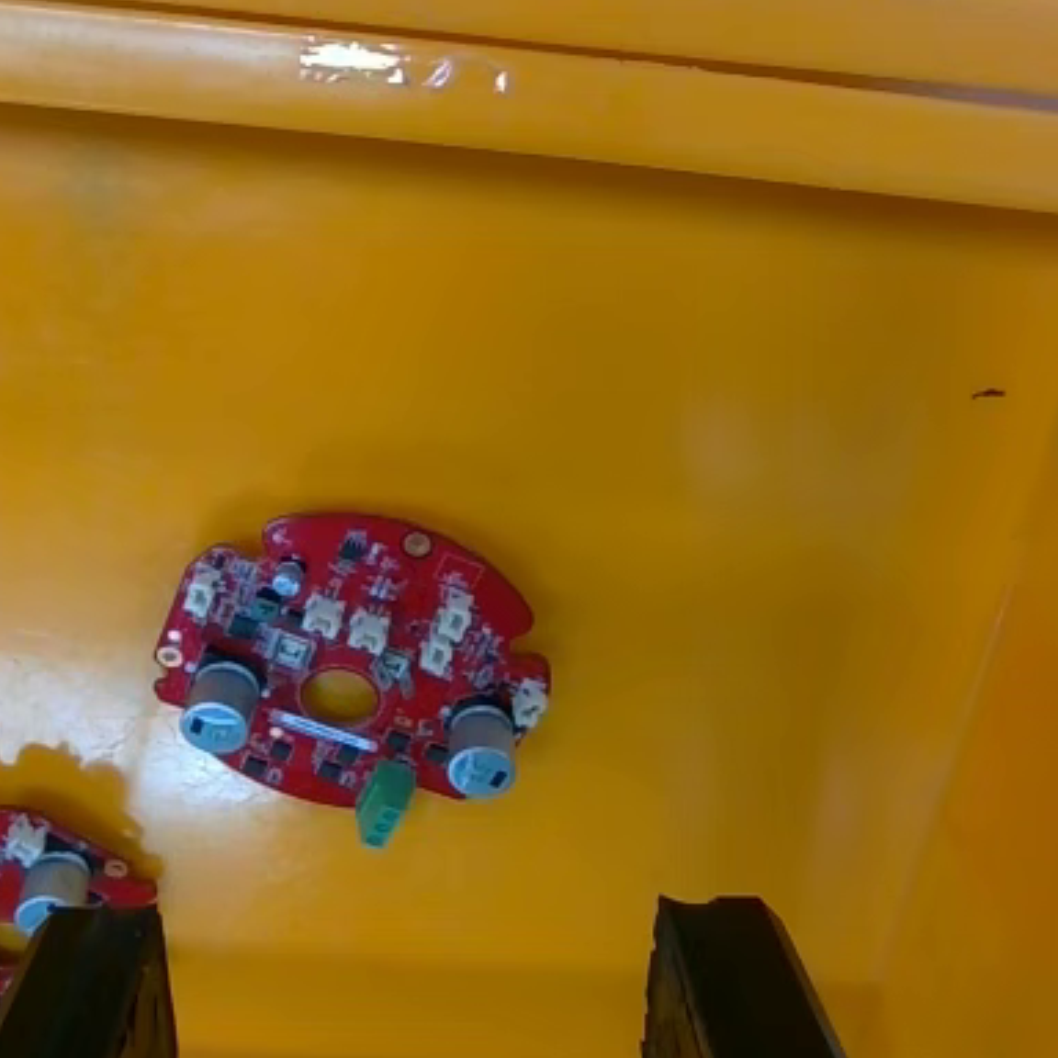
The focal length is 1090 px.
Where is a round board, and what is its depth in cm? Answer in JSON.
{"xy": [348, 651], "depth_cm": 25.4}
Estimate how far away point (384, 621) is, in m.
0.248
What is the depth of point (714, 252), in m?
0.233
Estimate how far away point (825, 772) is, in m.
0.282
